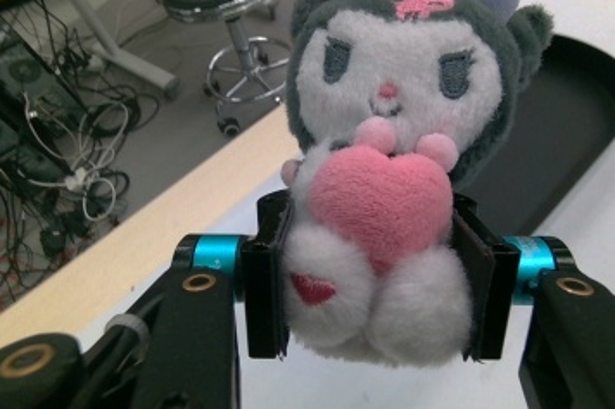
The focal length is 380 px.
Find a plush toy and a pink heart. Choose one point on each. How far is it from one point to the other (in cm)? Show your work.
Plush toy: at (413, 64), depth ≈ 7.6 cm
Pink heart: at (380, 197), depth ≈ 6.7 cm
Offset in the image plane ≈ 2.8 cm
Depth offset = 7.6 − 6.7 = 0.9 cm
Straight-line distance = √(offset in the image plane² + depth offset²) = √(2.8² + 0.9²) = 2.9 cm
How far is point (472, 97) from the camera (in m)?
0.076
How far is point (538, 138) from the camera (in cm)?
34.5
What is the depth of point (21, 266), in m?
1.120
